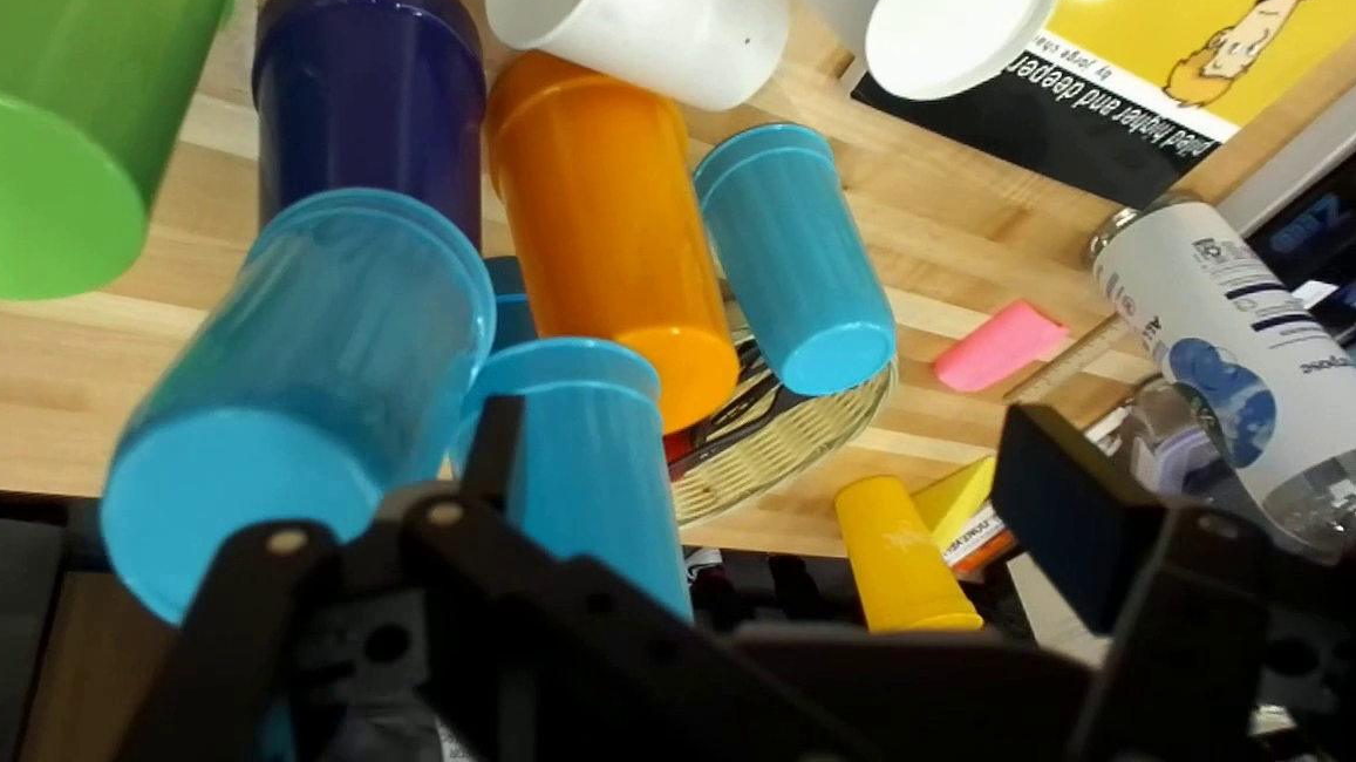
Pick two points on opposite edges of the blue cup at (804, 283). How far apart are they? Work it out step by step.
True span ≈ 13.2 cm
Opposite edges: (747, 130), (844, 389)
Apparent span = √((844 - 747)² + (389 - 130)²) = 277 px
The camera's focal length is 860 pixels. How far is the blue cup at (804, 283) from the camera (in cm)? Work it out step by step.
Distance from the camera = focal length × true span / apparent span = 860 × 13.2 / 277 = 41.0 cm
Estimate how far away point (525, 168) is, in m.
0.330
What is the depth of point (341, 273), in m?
0.198
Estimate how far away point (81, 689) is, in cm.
187.5
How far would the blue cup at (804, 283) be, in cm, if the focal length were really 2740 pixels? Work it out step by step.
Distance from the camera = focal length × true span / apparent span = 2740 × 13.2 / 277 = 130.6 cm
